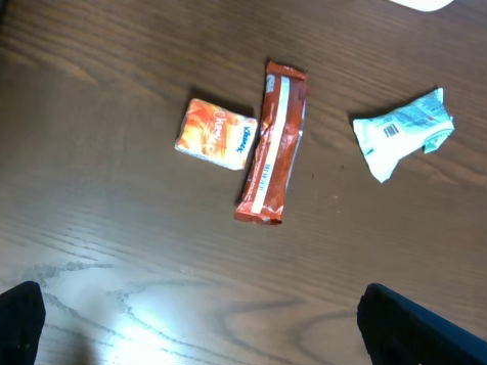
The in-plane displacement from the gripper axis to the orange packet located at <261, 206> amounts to 2.6 in to the right and 4.0 in down.
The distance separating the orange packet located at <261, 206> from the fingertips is 10.3 in.
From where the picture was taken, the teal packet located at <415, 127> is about 14.4 in away.
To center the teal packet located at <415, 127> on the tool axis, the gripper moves 9.4 in to the right and 1.2 in down.
